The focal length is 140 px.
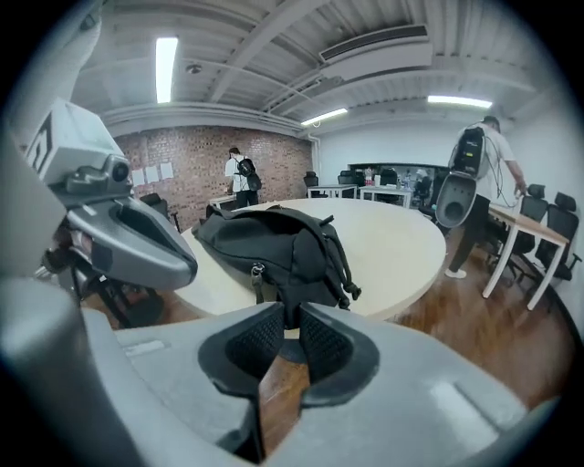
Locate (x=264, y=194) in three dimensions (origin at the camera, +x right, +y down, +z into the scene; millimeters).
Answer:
(-807, -1093, 3642)

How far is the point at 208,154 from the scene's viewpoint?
94.45 inches

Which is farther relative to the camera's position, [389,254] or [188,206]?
[188,206]

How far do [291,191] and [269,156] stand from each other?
1314mm

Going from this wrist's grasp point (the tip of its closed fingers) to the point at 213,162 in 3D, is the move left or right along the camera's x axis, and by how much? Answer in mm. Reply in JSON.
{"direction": "left", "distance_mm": 1707}

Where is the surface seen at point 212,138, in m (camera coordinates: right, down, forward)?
(-1.743, -2.067, 2.343)

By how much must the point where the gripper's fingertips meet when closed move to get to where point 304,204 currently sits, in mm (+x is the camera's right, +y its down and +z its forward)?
(67, -223, 664)

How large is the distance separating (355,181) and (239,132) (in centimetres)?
354.7

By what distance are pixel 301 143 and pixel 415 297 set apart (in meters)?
5.18

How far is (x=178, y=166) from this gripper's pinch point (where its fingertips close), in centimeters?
324.8

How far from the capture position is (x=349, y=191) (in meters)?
3.75

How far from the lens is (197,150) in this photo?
7.271 ft

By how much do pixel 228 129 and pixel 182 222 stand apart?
229.5 centimetres

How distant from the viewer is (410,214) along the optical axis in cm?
44.1

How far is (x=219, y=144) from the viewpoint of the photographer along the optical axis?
2.49 metres

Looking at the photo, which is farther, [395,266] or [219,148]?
[219,148]

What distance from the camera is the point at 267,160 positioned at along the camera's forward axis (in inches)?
136.90

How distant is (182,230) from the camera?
2.37 metres

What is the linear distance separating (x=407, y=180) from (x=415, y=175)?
7.413ft

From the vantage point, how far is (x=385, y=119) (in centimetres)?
237.5

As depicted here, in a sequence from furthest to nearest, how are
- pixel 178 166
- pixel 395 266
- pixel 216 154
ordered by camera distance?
1. pixel 216 154
2. pixel 178 166
3. pixel 395 266

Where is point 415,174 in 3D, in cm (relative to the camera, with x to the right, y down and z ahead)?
(333.5, -164.6, 287.1)

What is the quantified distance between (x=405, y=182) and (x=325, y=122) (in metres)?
3.02

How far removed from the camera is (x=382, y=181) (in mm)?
3567

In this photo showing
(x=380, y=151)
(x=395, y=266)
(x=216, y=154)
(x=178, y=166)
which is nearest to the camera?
(x=395, y=266)
